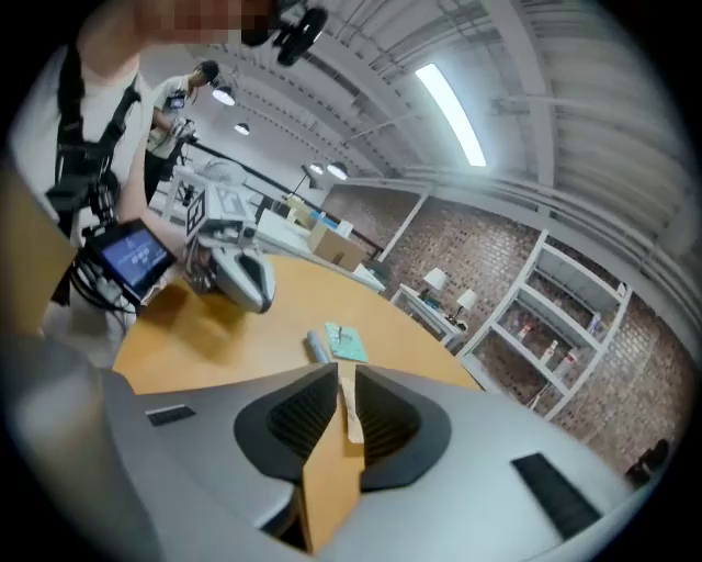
Depth-wise, the spot at pixel (305, 330) exceeds the tan packet at (349, 415) by 118 mm.
Going straight from the tube at (317, 347) to the tan packet at (349, 415) covers 110 mm.
The distance from the camera to the tube at (317, 347) comes out to 247 mm.
The Euclidean distance from the spot at pixel (397, 159) to the spot at pixel (411, 146) measures 626 mm.
Seen from the camera, the spot at pixel (483, 213) lies at a depth of 1758 mm.
The camera is separated from the spot at pixel (391, 405) by 76 mm.
